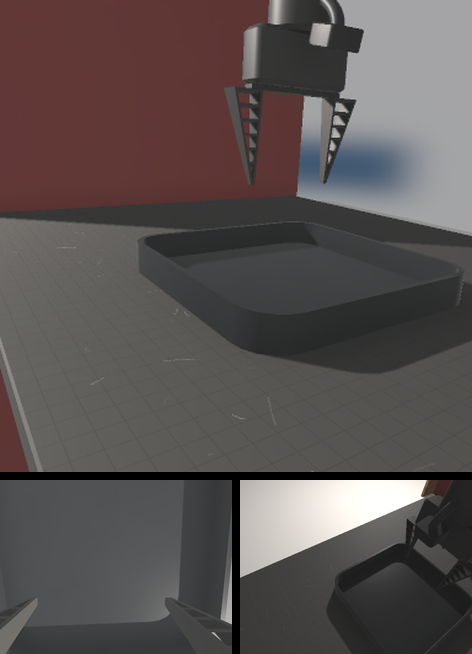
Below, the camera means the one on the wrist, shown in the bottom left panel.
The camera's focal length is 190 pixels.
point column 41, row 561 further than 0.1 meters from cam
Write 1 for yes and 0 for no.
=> 1
